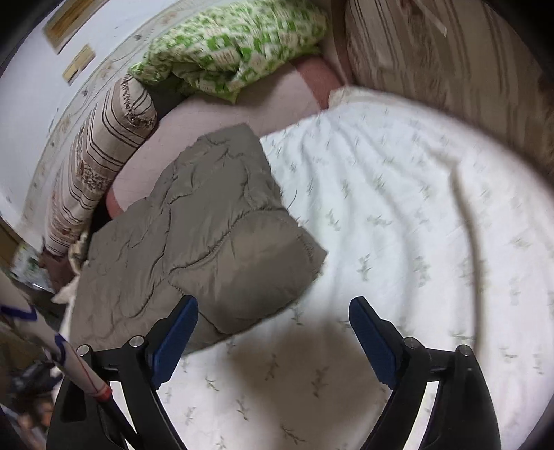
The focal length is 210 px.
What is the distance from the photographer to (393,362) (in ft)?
0.197

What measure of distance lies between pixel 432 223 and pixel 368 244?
0.071m

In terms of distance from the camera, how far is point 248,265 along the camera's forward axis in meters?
0.138

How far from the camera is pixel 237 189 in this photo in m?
0.175

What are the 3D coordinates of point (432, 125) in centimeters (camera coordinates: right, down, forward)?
(25.4, -18.2, 23.3)

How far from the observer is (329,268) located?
0.200 meters

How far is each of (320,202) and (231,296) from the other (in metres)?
0.161

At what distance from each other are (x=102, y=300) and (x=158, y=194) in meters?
0.170

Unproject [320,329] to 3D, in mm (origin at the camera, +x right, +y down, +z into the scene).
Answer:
(40, 78, 170)

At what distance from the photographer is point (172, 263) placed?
162 millimetres

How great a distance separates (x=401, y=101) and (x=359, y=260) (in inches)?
14.63

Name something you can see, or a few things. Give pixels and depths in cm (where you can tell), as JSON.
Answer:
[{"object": "sheet", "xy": [398, 215], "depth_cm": 18.9}, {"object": "striped cushion", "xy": [450, 62]}, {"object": "pink mattress strip", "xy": [215, 117], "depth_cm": 44.5}]

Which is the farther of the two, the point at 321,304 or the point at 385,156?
the point at 385,156

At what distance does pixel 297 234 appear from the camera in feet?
0.484

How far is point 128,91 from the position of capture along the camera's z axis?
0.365 metres

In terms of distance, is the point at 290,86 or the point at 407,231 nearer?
the point at 407,231

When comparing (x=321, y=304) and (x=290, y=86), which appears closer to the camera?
(x=321, y=304)

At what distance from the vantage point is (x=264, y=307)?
165 millimetres
